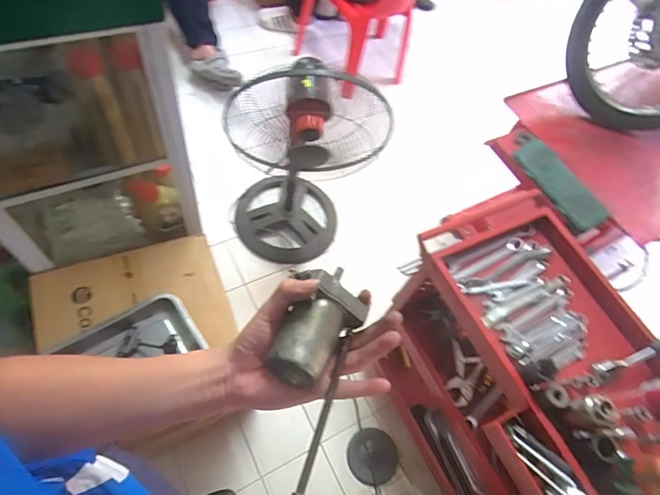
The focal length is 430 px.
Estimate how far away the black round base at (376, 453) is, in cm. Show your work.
Opposite edges: (373, 427), (373, 487)
True size ~ 18.5 cm
Size in pixels = 487 - 427 = 60 px
Depth = focal length * true size / size in pixels = 430 * 18.5 / 60 = 132.6 cm
